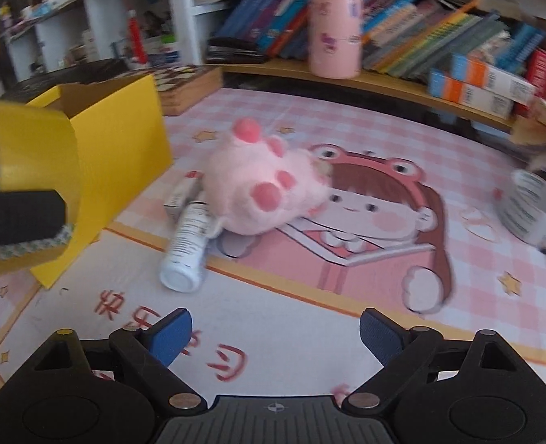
Work out how far the small carton at column 181, row 193 is from the camera's viewpoint. I need it in inches. A rough figure will do. Reply in plain English. 11 inches.
Work out how far the tape roll at column 32, row 152 is from the camera's viewpoint. I need it in inches. A rough figure will do. Reply in plain English. 3 inches.
Work out how far the pink plush paw at column 264, row 184 is from the camera's viewpoint. I need it in inches. A rough figure will do. Reply in plain English. 8 inches.
Work out how far the pink canister at column 336, row 29 is from the camera's viewpoint. I need it in inches. A rough figure will do. Reply in plain English. 15 inches.
